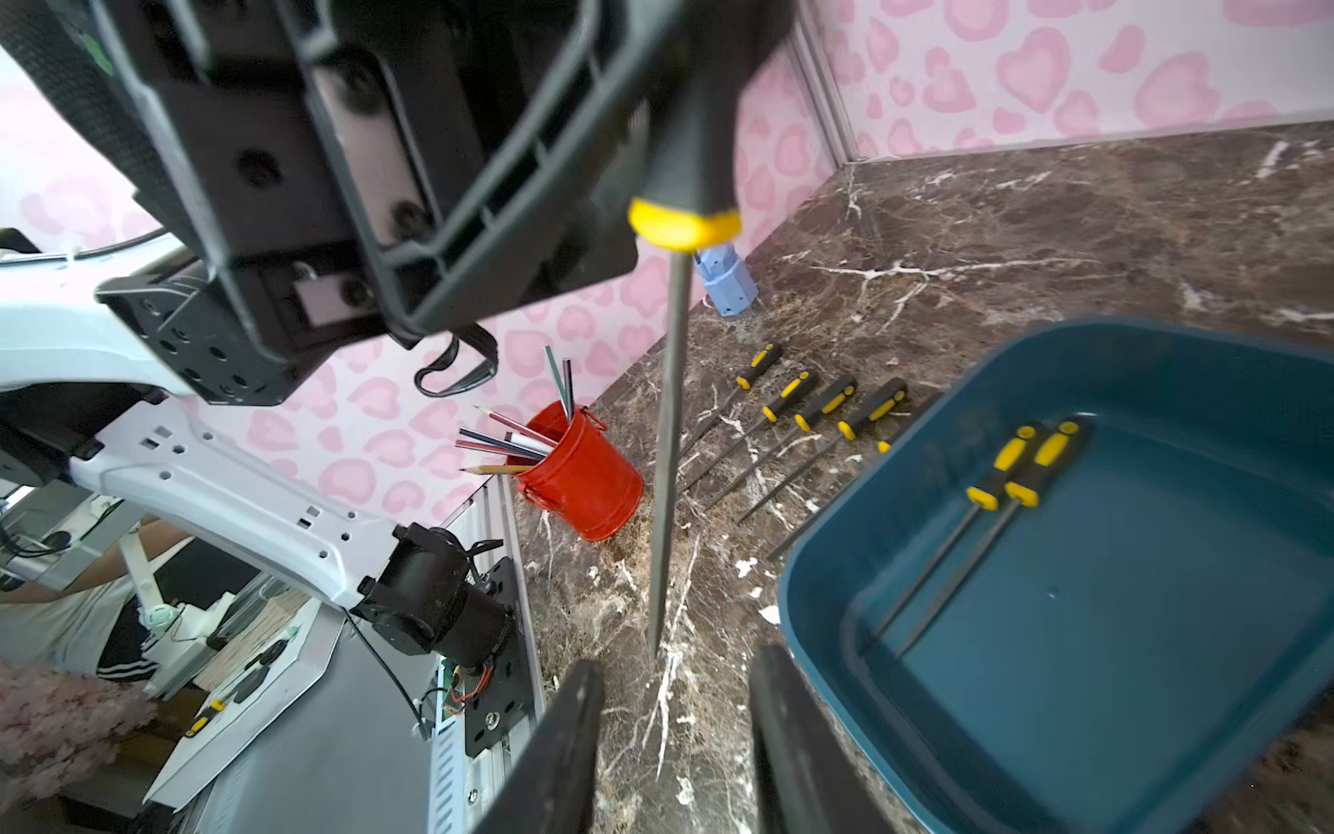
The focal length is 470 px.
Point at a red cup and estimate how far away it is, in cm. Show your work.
Position in the image: (586, 484)
Opposite edges: (544, 510), (606, 440)
Size in the image = sqrt((606 - 544)^2 + (510 - 440)^2) = 94 px
Actual size: about 8.8 cm
Depth = focal length * actual size / size in the image = 470 * 8.8 / 94 = 44.0 cm
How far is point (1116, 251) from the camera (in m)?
0.36
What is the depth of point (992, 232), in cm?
45.2
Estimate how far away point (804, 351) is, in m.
0.50
